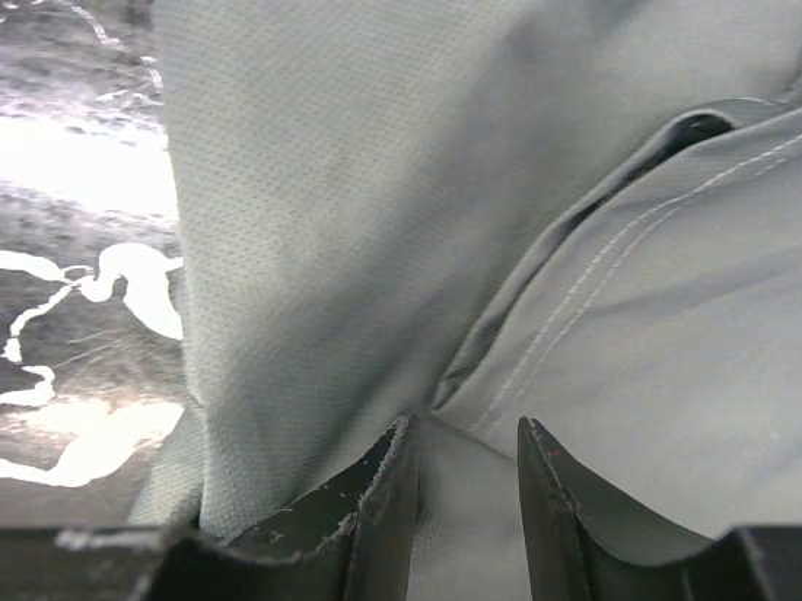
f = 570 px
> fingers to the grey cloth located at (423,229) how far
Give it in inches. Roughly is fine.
roughly 2 inches
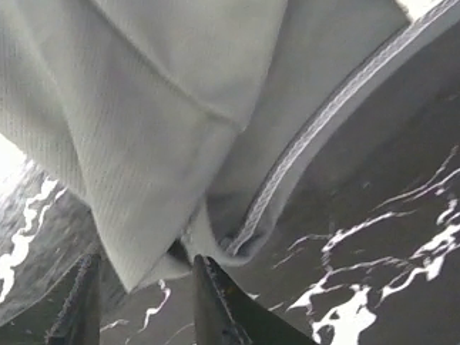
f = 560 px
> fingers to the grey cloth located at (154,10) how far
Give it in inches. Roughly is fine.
roughly 3 inches
